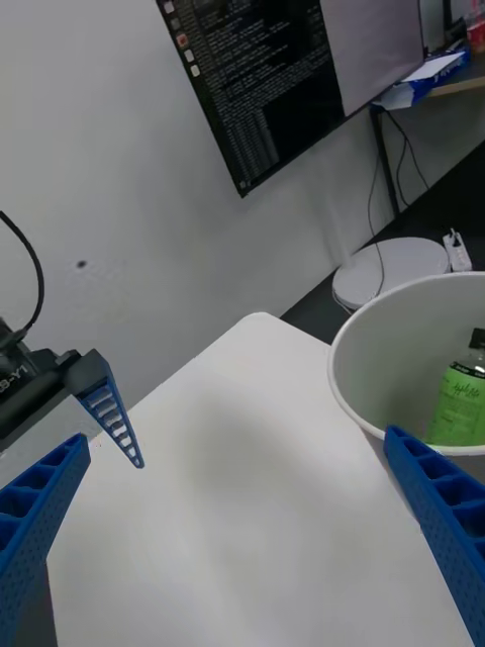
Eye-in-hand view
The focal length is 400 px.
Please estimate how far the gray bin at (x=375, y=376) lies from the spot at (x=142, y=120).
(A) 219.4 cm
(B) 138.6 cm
(B)
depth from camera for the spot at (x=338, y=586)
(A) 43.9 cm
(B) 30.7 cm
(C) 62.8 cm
(A)
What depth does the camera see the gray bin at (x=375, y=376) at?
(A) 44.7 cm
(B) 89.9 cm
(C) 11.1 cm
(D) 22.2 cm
(A)
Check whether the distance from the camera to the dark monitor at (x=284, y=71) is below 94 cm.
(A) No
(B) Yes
(A)
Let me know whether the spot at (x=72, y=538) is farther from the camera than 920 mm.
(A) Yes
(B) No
(B)
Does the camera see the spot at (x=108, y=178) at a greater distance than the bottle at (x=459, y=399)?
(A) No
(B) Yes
(B)
